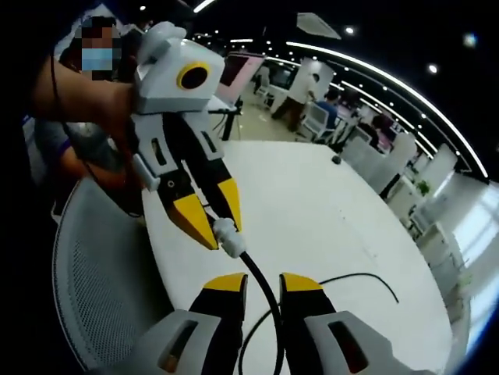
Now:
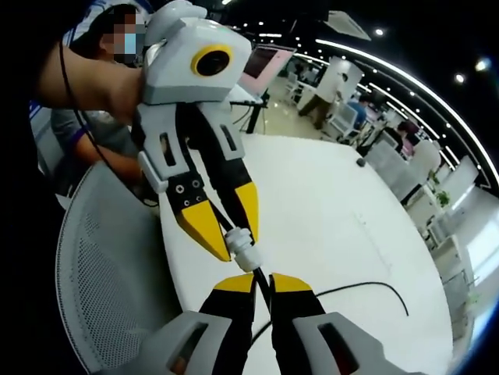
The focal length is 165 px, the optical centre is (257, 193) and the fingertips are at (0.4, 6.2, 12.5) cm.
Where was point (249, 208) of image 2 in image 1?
[231, 201]
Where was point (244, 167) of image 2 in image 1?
[224, 166]
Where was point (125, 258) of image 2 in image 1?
[114, 266]
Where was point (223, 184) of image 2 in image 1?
[207, 181]
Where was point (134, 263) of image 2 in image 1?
[123, 271]
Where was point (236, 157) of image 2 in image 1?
[217, 157]
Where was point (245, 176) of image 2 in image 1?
[225, 174]
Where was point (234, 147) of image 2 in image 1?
[214, 149]
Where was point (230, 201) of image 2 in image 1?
[213, 196]
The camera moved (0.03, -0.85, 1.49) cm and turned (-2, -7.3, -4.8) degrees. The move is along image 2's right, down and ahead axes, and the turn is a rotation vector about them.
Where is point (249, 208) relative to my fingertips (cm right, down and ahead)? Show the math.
In image 1: (231, 201)
Lens distortion: too large to triangulate
Depth ≈ 13.2 cm
Right of the camera = (x - centre x) · depth / focal length = (249 - 257) · 13.2 / 165 = -0.6 cm
Down from the camera = (y - centre y) · depth / focal length = (208 - 193) · 13.2 / 165 = 1.2 cm
Offset = (right, down, depth) - fingertips = (-0.6, 1.2, 13.2) - (0.4, 6.2, 12.5) = (-1.0, -5.0, 0.7) cm
Between the fingers? no
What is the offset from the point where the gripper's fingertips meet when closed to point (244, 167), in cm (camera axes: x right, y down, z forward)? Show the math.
In image 1: (224, 166)
Lens distortion: small
Without the rotation = (224, 166) rotated by (2, 7.3, 4.8) degrees = (248, 159)
Disparity in y = 159 - 167 = -8 px, too small to triangulate
Depth ≈ 13.7 cm
Right of the camera = (x - centre x) · depth / focal length = (244 - 257) · 13.7 / 165 = -1.1 cm
Down from the camera = (y - centre y) · depth / focal length = (167 - 193) · 13.7 / 165 = -2.2 cm
Offset = (right, down, depth) - fingertips = (-1.1, -2.2, 13.7) - (0.4, 6.2, 12.5) = (-1.5, -8.4, 1.2) cm
Between the fingers? no
